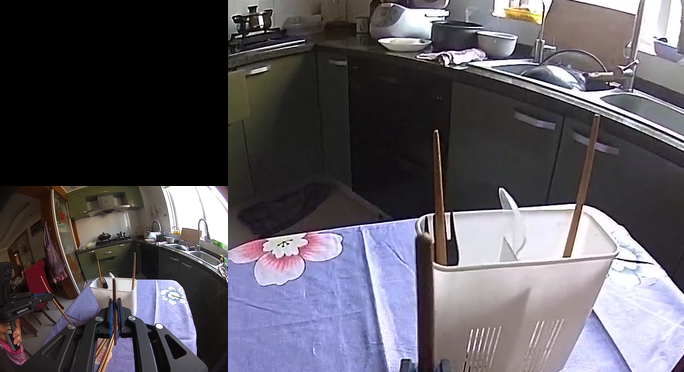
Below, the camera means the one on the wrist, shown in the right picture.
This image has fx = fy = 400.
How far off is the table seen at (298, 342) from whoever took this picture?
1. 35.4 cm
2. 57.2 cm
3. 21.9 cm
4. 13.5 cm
1
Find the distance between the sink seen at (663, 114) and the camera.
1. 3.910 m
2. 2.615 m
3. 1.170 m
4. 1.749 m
3
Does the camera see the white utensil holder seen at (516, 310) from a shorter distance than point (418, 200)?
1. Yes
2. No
1
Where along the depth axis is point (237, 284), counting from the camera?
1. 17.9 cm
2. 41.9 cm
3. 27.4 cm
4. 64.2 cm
2
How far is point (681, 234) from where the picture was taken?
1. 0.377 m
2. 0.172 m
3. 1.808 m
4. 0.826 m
4
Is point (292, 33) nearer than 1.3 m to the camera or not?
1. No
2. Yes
1
